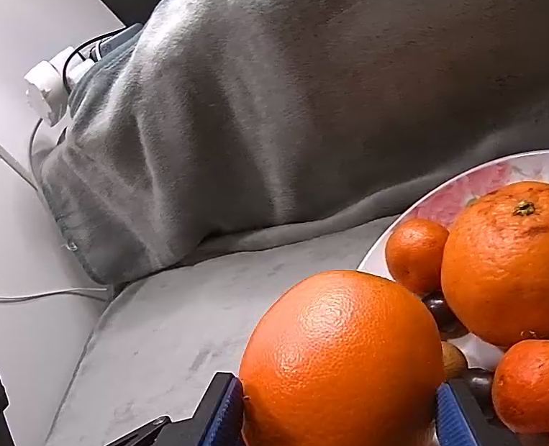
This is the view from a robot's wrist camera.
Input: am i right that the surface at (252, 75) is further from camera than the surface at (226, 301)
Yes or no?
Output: No
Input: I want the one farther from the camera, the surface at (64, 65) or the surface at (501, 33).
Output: The surface at (64, 65) is the farther one.
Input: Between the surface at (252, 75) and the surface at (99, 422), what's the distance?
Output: The distance is about 14.1 inches.
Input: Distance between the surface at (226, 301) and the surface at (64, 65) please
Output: Estimated: 11.4 inches.
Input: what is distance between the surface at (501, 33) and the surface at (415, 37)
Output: Just about 1.8 inches.
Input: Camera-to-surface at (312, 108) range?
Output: Roughly 10.4 inches from the viewpoint.
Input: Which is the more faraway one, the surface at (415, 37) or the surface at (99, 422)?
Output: That would be the surface at (99, 422).
